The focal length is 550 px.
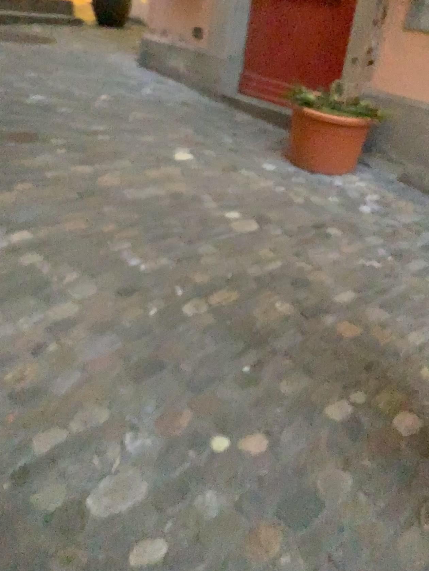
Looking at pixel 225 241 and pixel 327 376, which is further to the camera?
pixel 225 241

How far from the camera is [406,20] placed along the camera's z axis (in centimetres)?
315

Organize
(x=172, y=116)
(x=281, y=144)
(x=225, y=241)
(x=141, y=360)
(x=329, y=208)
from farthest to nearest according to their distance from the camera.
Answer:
(x=172, y=116), (x=281, y=144), (x=329, y=208), (x=225, y=241), (x=141, y=360)

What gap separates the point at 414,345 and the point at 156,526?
1176 mm

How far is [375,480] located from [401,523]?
0.41 feet

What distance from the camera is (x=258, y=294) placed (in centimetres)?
211

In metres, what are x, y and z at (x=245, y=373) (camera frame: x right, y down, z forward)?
(0.10, 0.28, 1.72)

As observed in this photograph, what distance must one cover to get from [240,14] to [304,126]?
4.97 feet

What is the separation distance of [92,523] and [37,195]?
1.70m

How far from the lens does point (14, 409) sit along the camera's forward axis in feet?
4.81

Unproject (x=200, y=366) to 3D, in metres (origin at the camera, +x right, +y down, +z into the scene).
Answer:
(-0.05, 0.25, 1.72)

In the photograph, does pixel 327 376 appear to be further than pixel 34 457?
Yes

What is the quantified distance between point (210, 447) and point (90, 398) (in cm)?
36

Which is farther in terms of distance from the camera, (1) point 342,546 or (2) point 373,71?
(2) point 373,71

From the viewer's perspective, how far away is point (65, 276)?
2.01 metres

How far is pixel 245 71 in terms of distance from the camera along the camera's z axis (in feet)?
14.4

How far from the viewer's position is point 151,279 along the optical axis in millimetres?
2085

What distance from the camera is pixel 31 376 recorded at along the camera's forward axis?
1577 millimetres

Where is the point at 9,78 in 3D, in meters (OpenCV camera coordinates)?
(-1.54, -1.56, 4.09)

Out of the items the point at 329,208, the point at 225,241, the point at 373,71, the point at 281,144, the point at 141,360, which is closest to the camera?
the point at 141,360

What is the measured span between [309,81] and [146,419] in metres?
3.19

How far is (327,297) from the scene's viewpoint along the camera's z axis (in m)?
2.16

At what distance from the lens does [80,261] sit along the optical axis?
211cm
